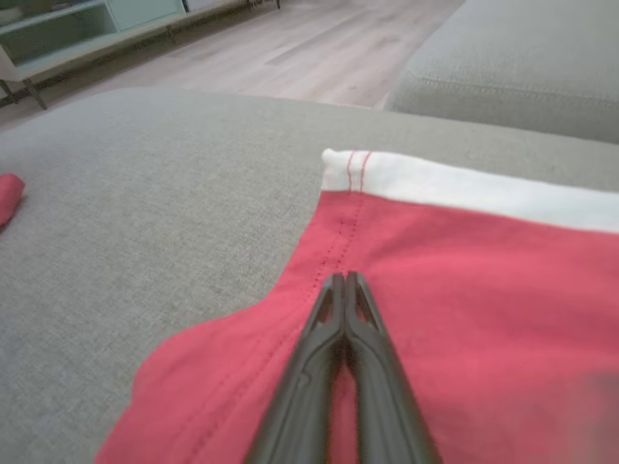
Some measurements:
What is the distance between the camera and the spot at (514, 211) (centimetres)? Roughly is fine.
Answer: 13 centimetres
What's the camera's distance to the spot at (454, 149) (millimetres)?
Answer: 203 millimetres
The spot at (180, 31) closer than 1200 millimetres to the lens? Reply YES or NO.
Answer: NO
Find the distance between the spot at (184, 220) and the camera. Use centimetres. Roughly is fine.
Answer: 18 centimetres
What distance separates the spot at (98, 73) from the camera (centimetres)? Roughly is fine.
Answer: 196 centimetres
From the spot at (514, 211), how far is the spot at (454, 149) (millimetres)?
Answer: 81 millimetres
